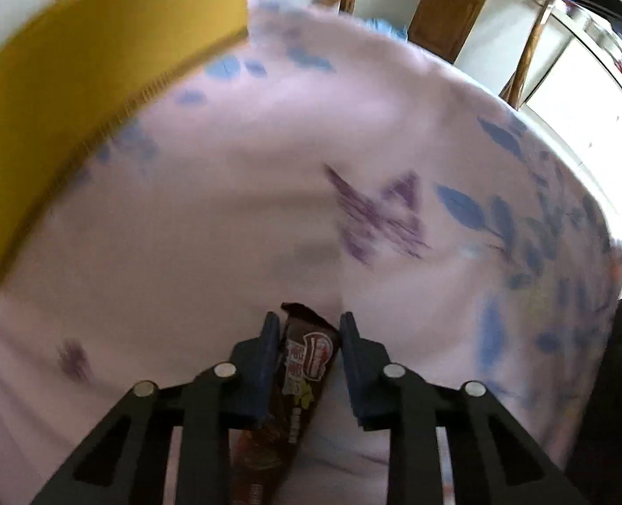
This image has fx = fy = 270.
extra camera distance point (363, 26) compared to point (173, 43):
8.4 cm
distance between point (300, 420) and point (149, 393):
5.9 cm
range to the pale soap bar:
not in the image
closer: point (352, 37) or the brown chocolate bar:
the brown chocolate bar
